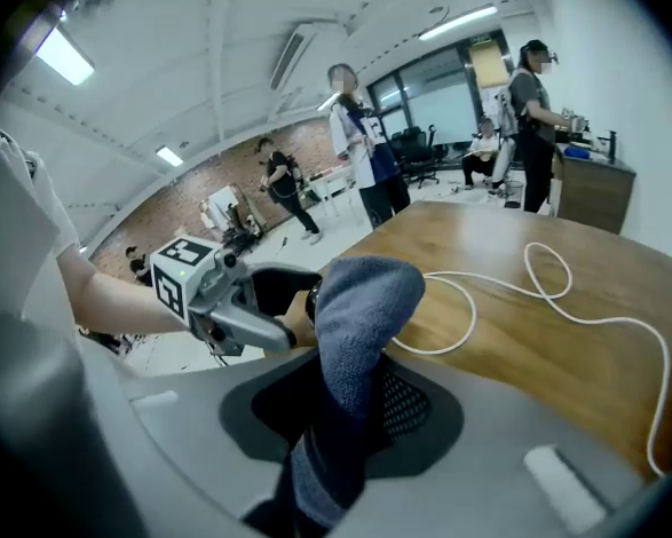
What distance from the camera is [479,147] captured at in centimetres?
158.2

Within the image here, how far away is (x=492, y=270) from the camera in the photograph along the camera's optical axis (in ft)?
0.693

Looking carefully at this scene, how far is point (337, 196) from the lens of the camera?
474.7 cm

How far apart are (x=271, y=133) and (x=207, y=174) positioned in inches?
78.50

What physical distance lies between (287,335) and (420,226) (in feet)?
1.295

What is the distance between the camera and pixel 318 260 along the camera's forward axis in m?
2.126

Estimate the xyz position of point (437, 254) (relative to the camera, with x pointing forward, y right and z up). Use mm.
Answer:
(293, 191, 27)

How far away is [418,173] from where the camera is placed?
2977 mm

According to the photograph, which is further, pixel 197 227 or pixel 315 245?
pixel 197 227

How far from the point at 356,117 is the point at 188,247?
130.0 centimetres

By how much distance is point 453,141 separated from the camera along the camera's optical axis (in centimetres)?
273.1

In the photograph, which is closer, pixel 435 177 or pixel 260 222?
pixel 435 177

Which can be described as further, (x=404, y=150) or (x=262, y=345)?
(x=404, y=150)

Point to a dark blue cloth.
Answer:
(363, 311)

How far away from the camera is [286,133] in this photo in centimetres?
401.2

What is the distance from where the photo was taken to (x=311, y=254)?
2.343 meters

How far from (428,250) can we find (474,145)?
272.1 cm

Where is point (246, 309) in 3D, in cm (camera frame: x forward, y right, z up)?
(15.9, -8.8, -4.0)
